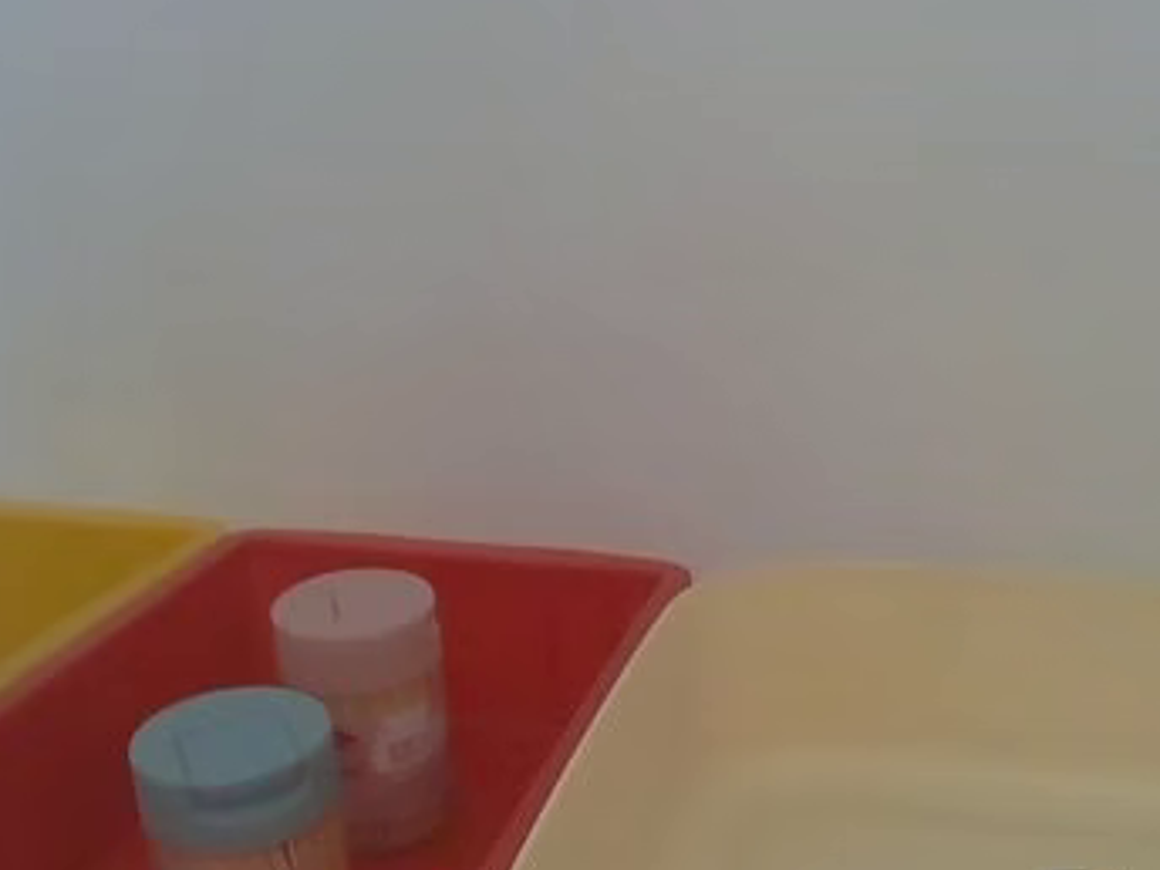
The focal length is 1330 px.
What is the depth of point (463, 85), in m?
0.47
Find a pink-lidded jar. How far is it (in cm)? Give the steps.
Pixel: (359, 625)
Edge pixels: (349, 570), (380, 848)
Span in pixels = √((380 − 349)² + (848 − 570)²) = 280 px
Physical span ≈ 8.6 cm
Depth = focal length × physical span / span in pixels = 1330 × 8.6 / 280 = 40.9 cm
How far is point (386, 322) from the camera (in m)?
0.51
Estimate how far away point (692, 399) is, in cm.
49.9
